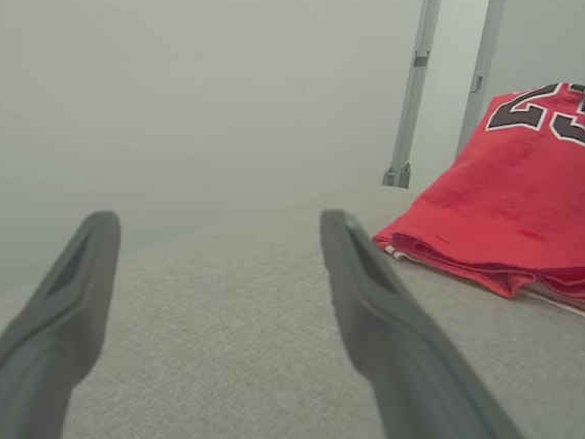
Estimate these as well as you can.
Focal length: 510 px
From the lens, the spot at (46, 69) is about 20.6 inches away.
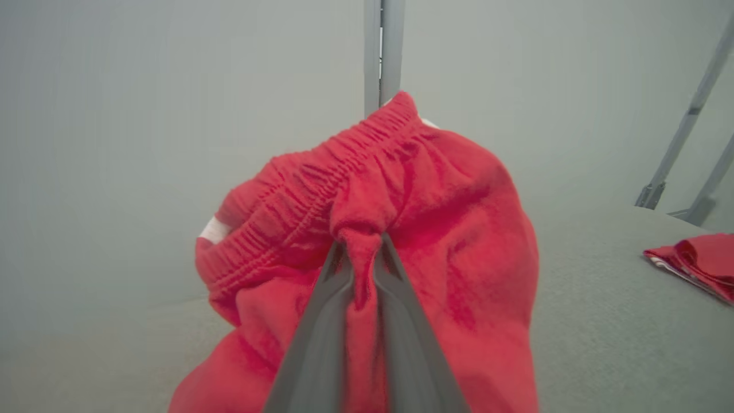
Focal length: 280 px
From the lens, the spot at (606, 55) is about 24.8 inches away.
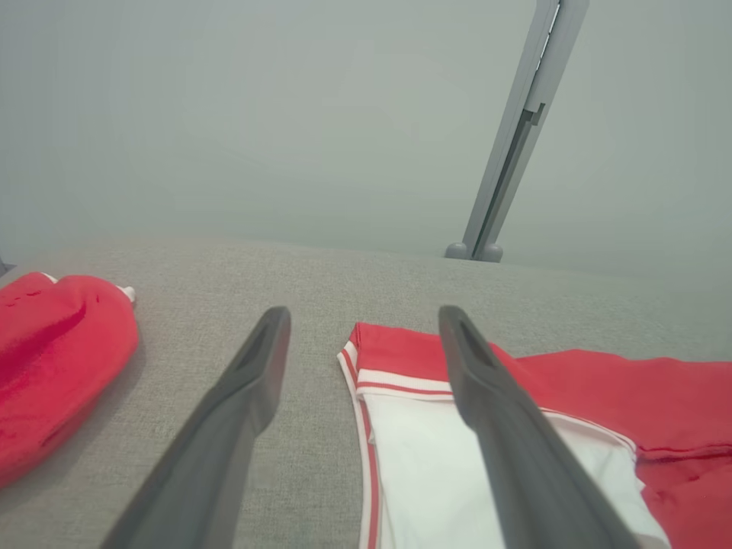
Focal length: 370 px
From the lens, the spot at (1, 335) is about 7.7 inches away.
